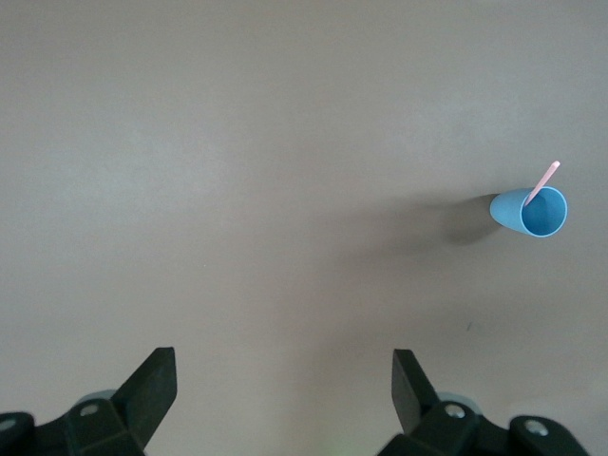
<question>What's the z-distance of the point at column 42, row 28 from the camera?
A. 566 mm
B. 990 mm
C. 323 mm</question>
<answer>A. 566 mm</answer>
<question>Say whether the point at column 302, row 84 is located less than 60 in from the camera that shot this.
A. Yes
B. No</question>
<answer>A. Yes</answer>
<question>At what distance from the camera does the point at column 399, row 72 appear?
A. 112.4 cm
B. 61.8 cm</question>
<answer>B. 61.8 cm</answer>
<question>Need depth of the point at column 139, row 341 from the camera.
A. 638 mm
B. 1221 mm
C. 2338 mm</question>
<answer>A. 638 mm</answer>
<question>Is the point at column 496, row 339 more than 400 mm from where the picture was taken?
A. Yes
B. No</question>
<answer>A. Yes</answer>
